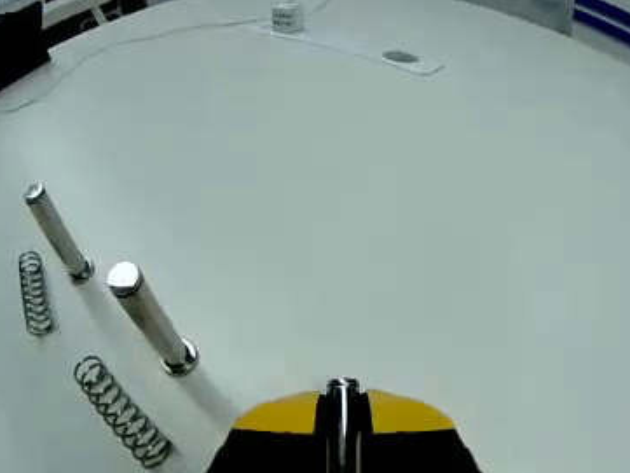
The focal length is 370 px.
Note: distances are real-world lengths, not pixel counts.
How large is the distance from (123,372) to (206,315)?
0.157ft

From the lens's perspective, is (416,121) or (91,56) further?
(91,56)

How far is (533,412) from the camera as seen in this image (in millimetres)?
120

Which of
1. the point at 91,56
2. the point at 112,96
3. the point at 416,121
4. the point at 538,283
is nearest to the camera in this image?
the point at 538,283

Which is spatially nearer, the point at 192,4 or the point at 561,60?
the point at 561,60

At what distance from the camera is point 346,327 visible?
0.154 meters

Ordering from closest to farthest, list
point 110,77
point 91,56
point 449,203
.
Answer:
point 449,203 < point 110,77 < point 91,56

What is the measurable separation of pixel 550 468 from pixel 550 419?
0.022m

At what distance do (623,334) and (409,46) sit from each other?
40.7 centimetres

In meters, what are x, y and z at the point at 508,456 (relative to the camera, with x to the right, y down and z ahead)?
(0.072, 0.087, 0.109)

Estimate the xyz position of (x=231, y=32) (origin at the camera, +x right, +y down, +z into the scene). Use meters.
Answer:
(-0.126, -0.289, 0.459)

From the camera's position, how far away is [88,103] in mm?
322

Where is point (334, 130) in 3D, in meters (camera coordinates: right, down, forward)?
(0.013, -0.078, 0.263)

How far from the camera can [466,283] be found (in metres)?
0.168

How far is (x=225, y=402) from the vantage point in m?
0.131

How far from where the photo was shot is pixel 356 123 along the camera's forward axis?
0.270 metres

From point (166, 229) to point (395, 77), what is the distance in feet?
0.867

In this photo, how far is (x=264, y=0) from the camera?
2.060 feet

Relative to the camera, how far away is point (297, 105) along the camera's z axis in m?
0.289

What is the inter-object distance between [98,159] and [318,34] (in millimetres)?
332

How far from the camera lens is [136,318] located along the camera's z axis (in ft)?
0.355

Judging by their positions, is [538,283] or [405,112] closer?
[538,283]

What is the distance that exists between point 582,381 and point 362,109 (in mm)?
250
